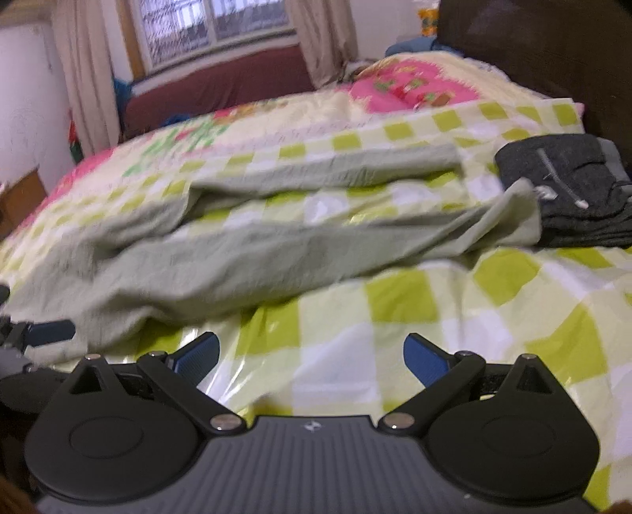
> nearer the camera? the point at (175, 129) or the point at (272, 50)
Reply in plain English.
I'd say the point at (175, 129).
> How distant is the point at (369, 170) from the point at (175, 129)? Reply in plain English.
~1.08 m
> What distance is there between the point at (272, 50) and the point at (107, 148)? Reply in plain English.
Around 1.58 m.
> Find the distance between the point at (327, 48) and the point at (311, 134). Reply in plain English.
I get 1.64 m.
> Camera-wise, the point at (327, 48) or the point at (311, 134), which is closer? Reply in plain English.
The point at (311, 134) is nearer.
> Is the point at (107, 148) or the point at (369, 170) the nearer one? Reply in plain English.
The point at (369, 170) is in front.
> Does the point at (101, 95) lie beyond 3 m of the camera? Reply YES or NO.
NO
